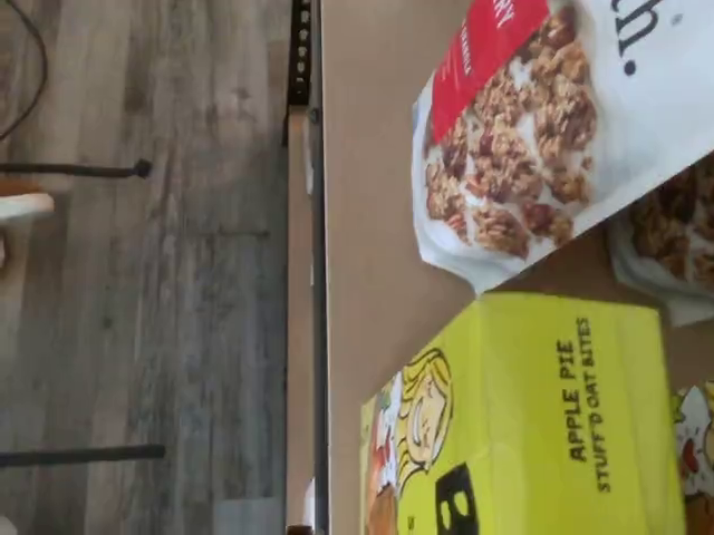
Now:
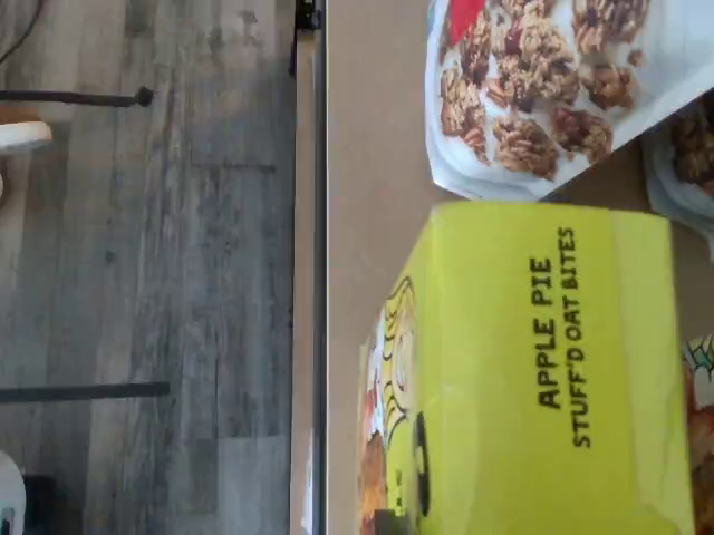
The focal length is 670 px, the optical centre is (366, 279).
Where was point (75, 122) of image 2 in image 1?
[74, 192]
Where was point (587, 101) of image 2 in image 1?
[550, 197]
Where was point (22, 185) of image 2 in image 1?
[23, 254]
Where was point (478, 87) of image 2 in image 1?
[458, 180]
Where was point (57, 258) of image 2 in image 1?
[56, 324]
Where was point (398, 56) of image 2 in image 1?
[388, 148]
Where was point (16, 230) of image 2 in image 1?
[16, 297]
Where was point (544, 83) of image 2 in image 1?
[514, 180]
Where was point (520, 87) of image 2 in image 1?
[493, 183]
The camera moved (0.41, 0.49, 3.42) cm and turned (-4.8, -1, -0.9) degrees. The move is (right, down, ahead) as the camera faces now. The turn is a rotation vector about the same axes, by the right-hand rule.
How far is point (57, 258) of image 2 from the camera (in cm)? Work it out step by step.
Same point in image 1: (56, 324)
Lens distortion: small
Corrected for the turn = (56, 324) rotated by (4.8, 1, 0.9) degrees = (70, 263)
Disparity in x = 70 - 57 = 13 px
Pixels from centre = 70 - 366 = -296 px
Depth = (focal length * move right - pixels from centre * move ahead) / disparity = (670 * 0.41 - (-296) * 3.42) / 13 = (274.7 - (-1012.32)) / 13 = 1287.02 / 13 = 99.0 cm
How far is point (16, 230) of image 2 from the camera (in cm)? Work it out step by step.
Same point in image 1: (16, 297)
Lens distortion: small
Corrected for the turn = (16, 297) rotated by (4.8, 1, 0.9) degrees = (30, 236)
Disparity in x = 30 - 16 = 14 px
Pixels from centre = 30 - 366 = -336 px
Depth = (focal length * move right - pixels from centre * move ahead) / disparity = (670 * 0.41 - (-336) * 3.42) / 14 = (274.7 - (-1149.12)) / 14 = 1423.82 / 14 = 101.7 cm
